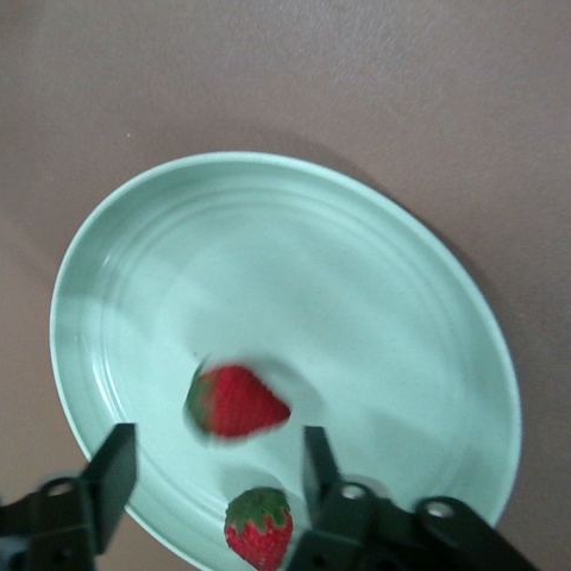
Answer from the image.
Which horizontal and vertical shift centers the end effector on the plate @ (271, 262)? Say it as you would aloud.
=> right two centimetres, up seven centimetres
Robot, is the red strawberry @ (258, 518) under 10 centimetres from your finger tips? Yes or no?
=> yes
how much further forward from the jaw tips to the plate @ (271, 262)
Say it as you would aloud.
=> three centimetres
